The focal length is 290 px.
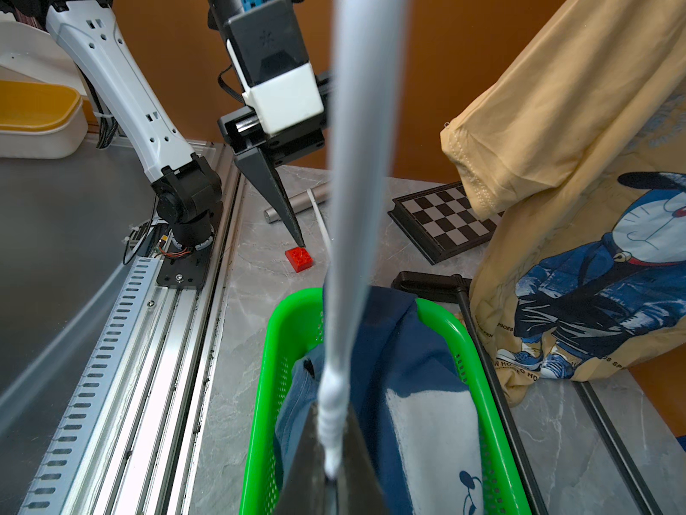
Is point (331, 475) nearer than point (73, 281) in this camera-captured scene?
Yes

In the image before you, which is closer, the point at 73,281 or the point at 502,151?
the point at 502,151

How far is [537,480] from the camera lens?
39.4cm

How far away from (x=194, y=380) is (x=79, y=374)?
14.0 centimetres

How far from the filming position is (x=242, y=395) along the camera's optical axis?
1.248 feet

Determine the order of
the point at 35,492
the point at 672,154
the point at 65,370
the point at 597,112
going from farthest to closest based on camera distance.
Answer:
1. the point at 65,370
2. the point at 35,492
3. the point at 672,154
4. the point at 597,112

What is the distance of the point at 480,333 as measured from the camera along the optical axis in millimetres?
440

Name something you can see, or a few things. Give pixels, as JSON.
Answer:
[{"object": "white hanger", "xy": [351, 179]}]

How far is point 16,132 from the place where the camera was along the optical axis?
1.658ft

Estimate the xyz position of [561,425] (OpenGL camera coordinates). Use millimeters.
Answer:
(324, -231, -447)

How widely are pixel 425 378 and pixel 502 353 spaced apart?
24.5cm

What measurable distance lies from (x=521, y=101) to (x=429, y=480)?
0.286 metres

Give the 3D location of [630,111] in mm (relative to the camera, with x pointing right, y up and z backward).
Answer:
(206, 98, -213)

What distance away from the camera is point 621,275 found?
0.357 m

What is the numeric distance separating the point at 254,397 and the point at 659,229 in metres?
0.487

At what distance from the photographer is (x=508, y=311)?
0.429 meters

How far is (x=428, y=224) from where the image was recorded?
2.027 feet

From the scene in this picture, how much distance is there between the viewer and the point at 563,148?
24.0cm
